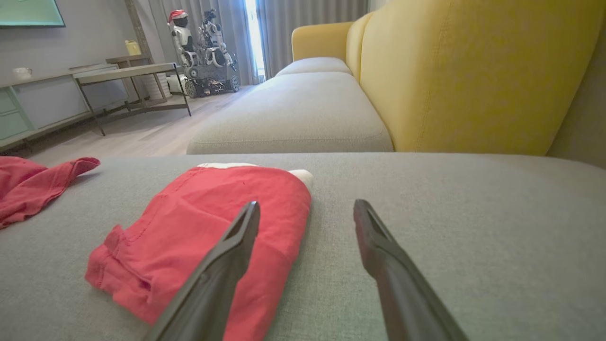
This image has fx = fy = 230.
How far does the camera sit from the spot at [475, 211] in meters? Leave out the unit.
0.235
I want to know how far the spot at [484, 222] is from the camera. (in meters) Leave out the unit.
0.221
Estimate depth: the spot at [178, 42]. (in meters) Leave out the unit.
3.064
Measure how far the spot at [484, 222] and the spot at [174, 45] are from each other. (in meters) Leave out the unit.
4.181
